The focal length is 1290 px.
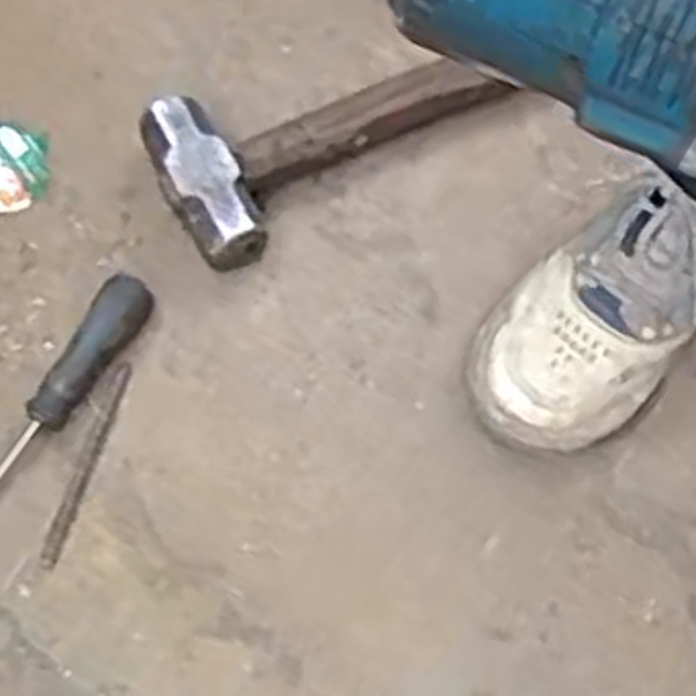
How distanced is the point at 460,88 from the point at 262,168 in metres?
0.151

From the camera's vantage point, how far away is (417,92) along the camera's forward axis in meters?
0.877

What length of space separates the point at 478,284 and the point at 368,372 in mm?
101

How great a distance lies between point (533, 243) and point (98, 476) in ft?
1.055

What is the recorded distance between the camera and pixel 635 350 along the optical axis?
0.744 metres

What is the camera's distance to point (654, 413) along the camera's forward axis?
79.6cm

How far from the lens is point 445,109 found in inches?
34.84

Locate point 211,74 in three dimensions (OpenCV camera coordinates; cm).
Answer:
(-9.5, -19.1, 91.2)

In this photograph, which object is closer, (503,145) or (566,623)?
(566,623)

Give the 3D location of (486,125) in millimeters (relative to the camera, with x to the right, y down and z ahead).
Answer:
(98, -156, 898)

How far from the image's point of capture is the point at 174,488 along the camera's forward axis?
30.17 inches

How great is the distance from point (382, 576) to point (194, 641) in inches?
4.45

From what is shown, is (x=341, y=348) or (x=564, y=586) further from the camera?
(x=341, y=348)

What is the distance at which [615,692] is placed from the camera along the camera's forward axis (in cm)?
71.1

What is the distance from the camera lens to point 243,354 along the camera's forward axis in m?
0.814

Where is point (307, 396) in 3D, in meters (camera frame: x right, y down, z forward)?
(-0.025, 0.030, 0.799)

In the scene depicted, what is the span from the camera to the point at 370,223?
2.833 feet

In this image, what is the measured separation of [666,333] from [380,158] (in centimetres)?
24.5

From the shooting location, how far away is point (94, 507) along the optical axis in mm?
758

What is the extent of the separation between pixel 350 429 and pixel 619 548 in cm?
17.8

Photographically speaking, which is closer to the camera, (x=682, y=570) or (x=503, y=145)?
(x=682, y=570)
